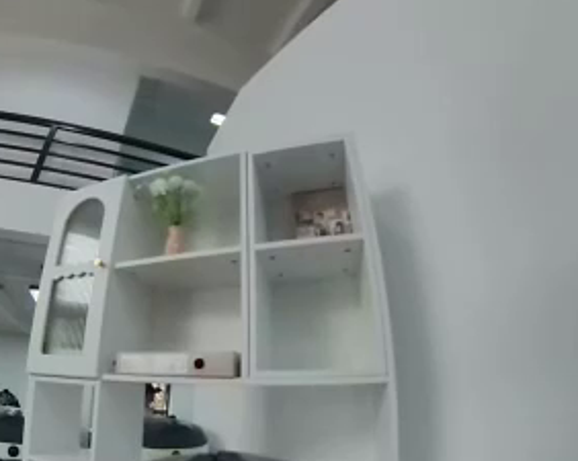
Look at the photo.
I want to know how far pixel (255, 13) is from pixel (392, 136). Report lengths in cm. Digits only.
411.1
Find the distance between pixel (238, 271) and the camera. Report lengths in cm. Digits only.
85.4
Work out how far pixel (255, 13) is from the camera's viewpoint. Report lengths in cm. Digits only.
405.9
Which is closer: pixel (355, 445), pixel (421, 437)?
pixel (421, 437)
